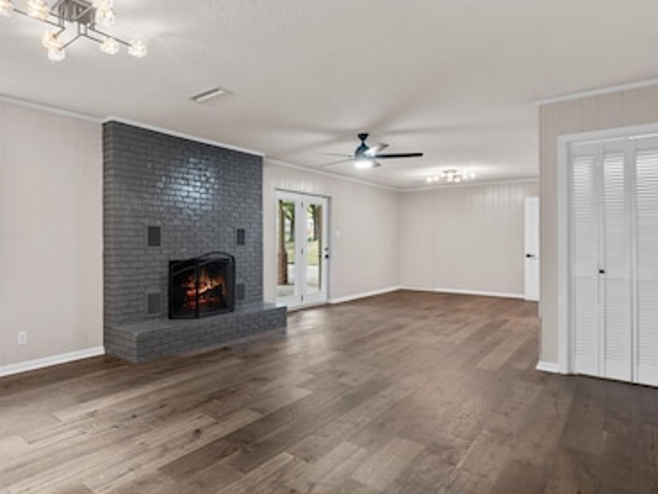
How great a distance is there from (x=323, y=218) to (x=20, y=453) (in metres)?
6.61

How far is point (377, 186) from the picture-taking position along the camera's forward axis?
1003cm

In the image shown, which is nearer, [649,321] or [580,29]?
[580,29]

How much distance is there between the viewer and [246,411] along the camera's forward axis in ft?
10.3

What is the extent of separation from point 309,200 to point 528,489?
20.1 feet

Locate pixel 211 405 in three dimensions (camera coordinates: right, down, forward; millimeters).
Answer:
(-929, 1214, 3194)

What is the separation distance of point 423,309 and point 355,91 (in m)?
5.05

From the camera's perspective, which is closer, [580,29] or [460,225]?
[580,29]

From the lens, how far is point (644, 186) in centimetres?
429

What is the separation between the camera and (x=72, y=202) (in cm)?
410

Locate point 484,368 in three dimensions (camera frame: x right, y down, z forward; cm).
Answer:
(143, 118, 462)

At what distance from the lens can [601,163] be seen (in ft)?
14.5

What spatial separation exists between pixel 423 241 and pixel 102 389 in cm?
864

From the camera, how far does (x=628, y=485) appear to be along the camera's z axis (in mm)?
2609

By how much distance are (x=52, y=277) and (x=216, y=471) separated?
2.92 meters

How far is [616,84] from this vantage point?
4.21m

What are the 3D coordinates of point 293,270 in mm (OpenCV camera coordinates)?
(-740, 413, 7841)

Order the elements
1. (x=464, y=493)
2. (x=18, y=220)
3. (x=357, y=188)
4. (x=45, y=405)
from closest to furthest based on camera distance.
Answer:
1. (x=464, y=493)
2. (x=45, y=405)
3. (x=18, y=220)
4. (x=357, y=188)

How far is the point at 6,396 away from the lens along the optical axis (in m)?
3.06

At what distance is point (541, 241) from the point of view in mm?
4628

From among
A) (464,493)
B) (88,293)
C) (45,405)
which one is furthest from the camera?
(88,293)

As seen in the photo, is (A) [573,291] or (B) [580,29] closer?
(B) [580,29]

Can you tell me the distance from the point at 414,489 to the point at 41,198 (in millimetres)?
4009
